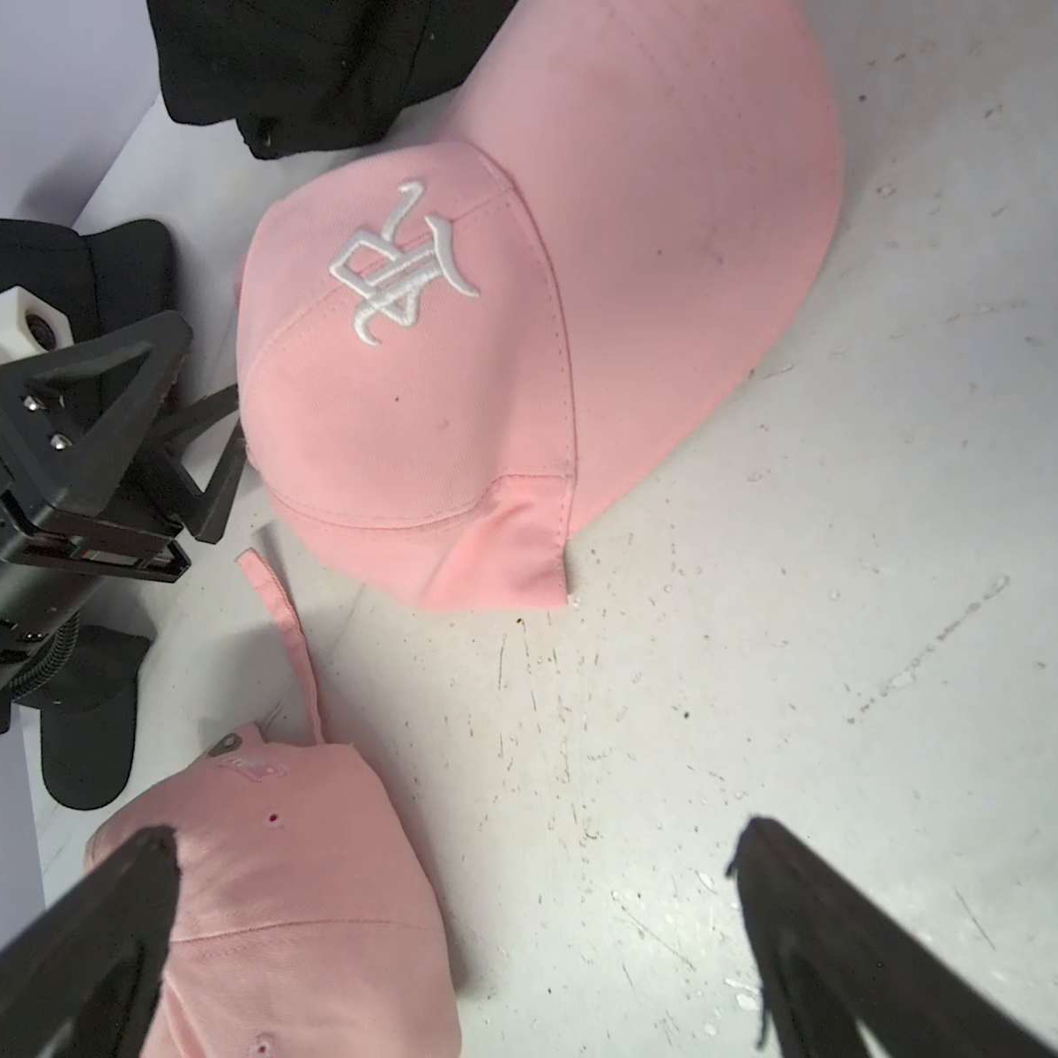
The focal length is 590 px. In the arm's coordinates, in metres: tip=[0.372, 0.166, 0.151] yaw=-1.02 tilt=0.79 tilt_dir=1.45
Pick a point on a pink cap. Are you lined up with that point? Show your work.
Pink cap: pixel (522, 292)
Going straight down, the gripper lands at: (705, 678)
Gap right in the image ~ -0.032 m
Gap up in the image ~ 0.111 m
Image right, in the arm's axes = (cos(yaw), sin(yaw)) = (cos(-1.02), sin(-1.02)) = (0.523, -0.852)
Image up, in the arm's axes = (-sin(yaw), cos(yaw)) = (0.852, 0.523)
Move = gap right * image right + gap up * image up = -0.032 * (0.523, -0.852) + 0.111 * (0.852, 0.523) = (0.078, 0.085) m
New position = tip + move = (0.372, 0.166) + (0.078, 0.085) = (0.450, 0.251) m
Length of the move = sqrt(0.078**2 + 0.085**2) = 0.115 m
Lined up (within 0.02 m)? 0.115 >= 0.02, so no
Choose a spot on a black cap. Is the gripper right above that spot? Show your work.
Black cap: pixel (310, 71)
Going straight down, the gripper lands at: (705, 678)
Gap right in the image ~ -0.140 m
Gap up in the image ~ 0.221 m
Image right, in the arm's axes = (cos(yaw), sin(yaw)) = (cos(-1.02), sin(-1.02)) = (0.523, -0.852)
Image up, in the arm's axes = (-sin(yaw), cos(yaw)) = (0.852, 0.523)
Move = gap right * image right + gap up * image up = -0.140 * (0.523, -0.852) + 0.221 * (0.852, 0.523) = (0.115, 0.235) m
New position = tip + move = (0.372, 0.166) + (0.115, 0.235) = (0.487, 0.401) m
Length of the move = sqrt(0.115**2 + 0.235**2) = 0.262 m
Lined up (within 0.02 m)? 0.262 >= 0.02, so no
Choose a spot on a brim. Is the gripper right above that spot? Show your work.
Brim: pixel (651, 115)
Going straight down, the gripper lands at: (705, 678)
Gap right in the image ~ 0.001 m
Gap up in the image ~ 0.151 m
Image right, in the arm's axes = (cos(yaw), sin(yaw)) = (cos(-1.02), sin(-1.02)) = (0.523, -0.852)
Image up, in the arm's axes = (-sin(yaw), cos(yaw)) = (0.852, 0.523)
Move = gap right * image right + gap up * image up = 0.001 * (0.523, -0.852) + 0.151 * (0.852, 0.523) = (0.129, 0.078) m
New position = tip + move = (0.372, 0.166) + (0.129, 0.078) = (0.501, 0.244) m
Length of the move = sqrt(0.129**2 + 0.078**2) = 0.151 m
Lined up (within 0.02 m)? 0.151 >= 0.02, so no
